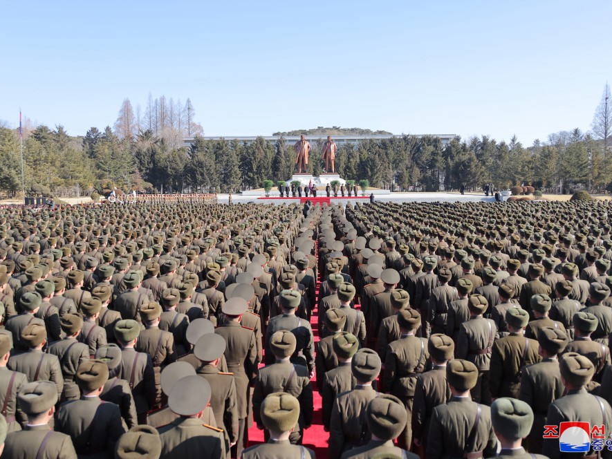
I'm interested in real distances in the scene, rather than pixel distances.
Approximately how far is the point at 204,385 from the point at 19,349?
2520 millimetres

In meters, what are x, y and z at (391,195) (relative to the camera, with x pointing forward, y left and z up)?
(51.04, -9.41, 3.76)

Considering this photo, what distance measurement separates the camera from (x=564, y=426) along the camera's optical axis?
9.99ft

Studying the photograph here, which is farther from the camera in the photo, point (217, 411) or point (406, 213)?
point (406, 213)

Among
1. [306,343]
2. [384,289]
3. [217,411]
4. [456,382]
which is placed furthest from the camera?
[384,289]

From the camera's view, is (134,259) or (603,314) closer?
(603,314)

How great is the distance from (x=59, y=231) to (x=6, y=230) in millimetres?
1784

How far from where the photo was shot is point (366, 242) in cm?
1090

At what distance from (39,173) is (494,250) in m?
51.5

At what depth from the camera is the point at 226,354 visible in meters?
4.45

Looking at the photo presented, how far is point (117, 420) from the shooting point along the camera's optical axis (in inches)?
120

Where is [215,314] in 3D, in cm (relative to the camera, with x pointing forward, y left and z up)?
(634, 123, -116)

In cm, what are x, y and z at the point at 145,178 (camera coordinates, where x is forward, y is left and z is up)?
(6899, 2376, 763)

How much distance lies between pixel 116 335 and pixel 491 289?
15.3 feet

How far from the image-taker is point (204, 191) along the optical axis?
70.0m

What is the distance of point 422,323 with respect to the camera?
682cm

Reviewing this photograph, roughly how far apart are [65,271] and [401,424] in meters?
7.60

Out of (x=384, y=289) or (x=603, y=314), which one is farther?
(x=384, y=289)

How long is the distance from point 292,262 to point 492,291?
5527 mm

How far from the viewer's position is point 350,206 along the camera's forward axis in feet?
105

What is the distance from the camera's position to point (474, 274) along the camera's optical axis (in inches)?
288

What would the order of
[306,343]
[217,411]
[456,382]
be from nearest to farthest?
[456,382] < [217,411] < [306,343]

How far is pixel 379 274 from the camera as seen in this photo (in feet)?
21.2
